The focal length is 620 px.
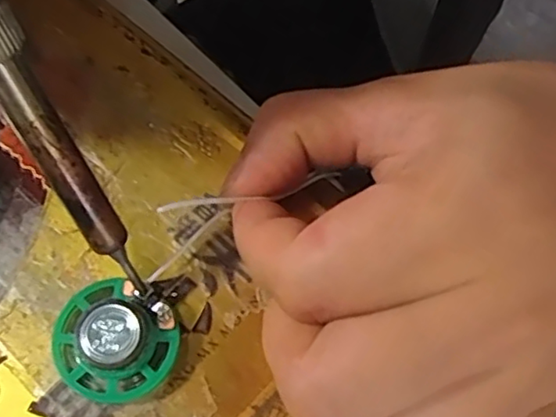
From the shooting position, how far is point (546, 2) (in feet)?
0.972

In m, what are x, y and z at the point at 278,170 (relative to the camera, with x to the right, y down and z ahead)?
(0.000, -0.008, 0.140)

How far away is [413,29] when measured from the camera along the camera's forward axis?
13.45 inches

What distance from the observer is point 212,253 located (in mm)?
149

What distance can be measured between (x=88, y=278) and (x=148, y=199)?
24 millimetres

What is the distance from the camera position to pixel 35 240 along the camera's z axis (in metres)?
0.147

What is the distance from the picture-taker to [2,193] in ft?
0.501

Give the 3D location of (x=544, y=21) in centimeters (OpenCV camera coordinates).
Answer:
(12.1, -8.3, 29.7)

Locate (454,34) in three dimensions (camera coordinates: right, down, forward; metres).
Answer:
(0.085, -0.083, 0.315)

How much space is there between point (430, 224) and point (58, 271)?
0.089 meters

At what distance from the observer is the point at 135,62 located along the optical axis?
0.172m

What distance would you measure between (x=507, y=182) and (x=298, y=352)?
4.6 cm

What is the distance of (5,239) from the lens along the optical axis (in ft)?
0.484

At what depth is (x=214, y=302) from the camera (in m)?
0.143

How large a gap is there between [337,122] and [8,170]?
0.084 m

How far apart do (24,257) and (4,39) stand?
2.32 inches

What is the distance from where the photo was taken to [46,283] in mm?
143
